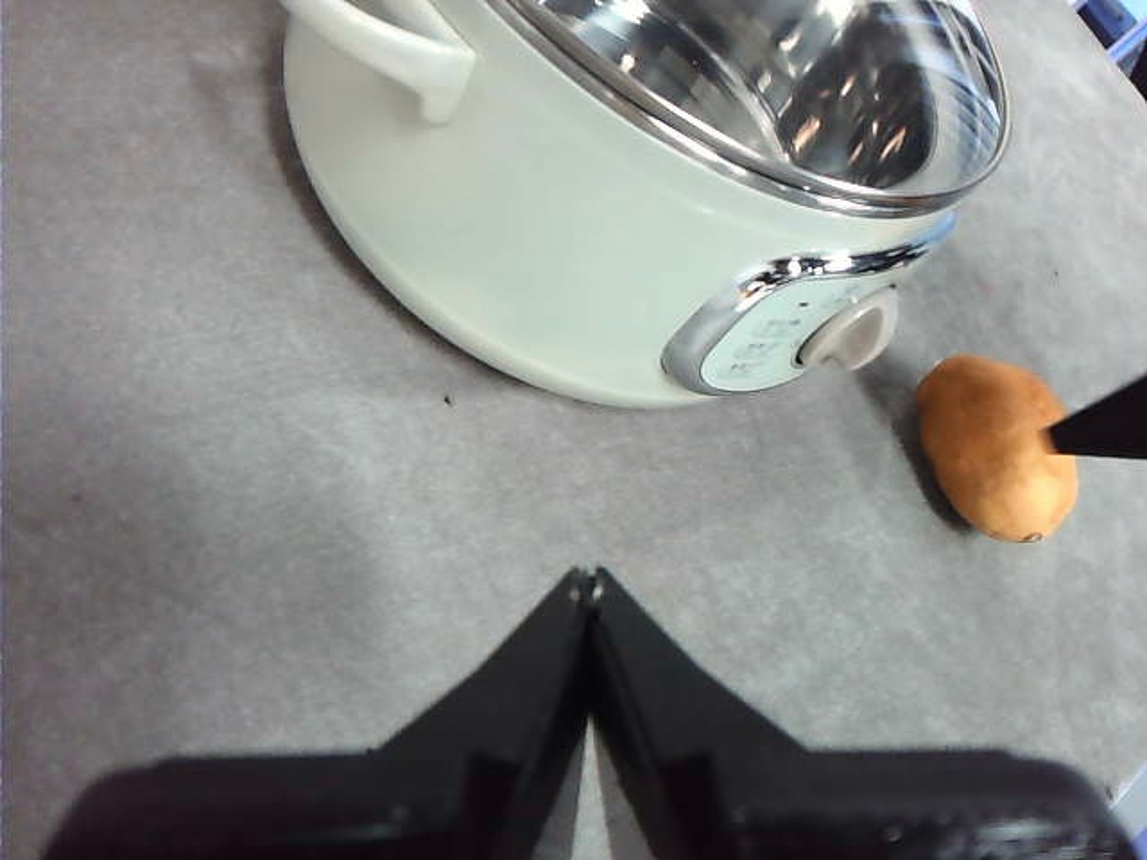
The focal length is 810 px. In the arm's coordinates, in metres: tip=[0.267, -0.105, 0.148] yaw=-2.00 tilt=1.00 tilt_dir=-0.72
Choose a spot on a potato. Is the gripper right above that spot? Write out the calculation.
Potato: pixel (999, 447)
Where the gripper would land: (397, 759)
Offset right in the picture: about 0.248 m
Offset up in the picture: about 0.144 m
Picture right, in the arm's axes = (cos(yaw), sin(yaw)) = (cos(-2.00), sin(-2.00)) = (-0.416, -0.909)
Picture up, in the arm's axes = (-sin(yaw), cos(yaw)) = (0.909, -0.416)
Move = offset right * picture right + offset up * picture up = 0.248 * (-0.416, -0.909) + 0.144 * (0.909, -0.416) = (0.028, -0.285) m
Target = tip + move = (0.267, -0.105) + (0.028, -0.285) = (0.295, -0.390) m
Distance to move = sqrt(0.028^2 + (-0.285)^2) = 0.286 m
Lined up (within 0.02 m)? 0.286 >= 0.02, so no
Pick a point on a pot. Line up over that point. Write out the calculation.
Pot: pixel (592, 251)
Where the gripper would land: (397, 759)
Offset right in the picture: about 0.018 m
Offset up in the picture: about 0.121 m
Picture right, in the arm's axes = (cos(yaw), sin(yaw)) = (cos(-2.00), sin(-2.00)) = (-0.416, -0.909)
Picture up, in the arm's axes = (-sin(yaw), cos(yaw)) = (0.909, -0.416)
Move = offset right * picture right + offset up * picture up = 0.018 * (-0.416, -0.909) + 0.121 * (0.909, -0.416) = (0.103, -0.067) m
Target = tip + move = (0.267, -0.105) + (0.103, -0.067) = (0.370, -0.172) m
Distance to move = sqrt(0.103^2 + (-0.067)^2) = 0.123 m
Lined up to begin with (within 0.02 m)? 0.123 >= 0.02, so no
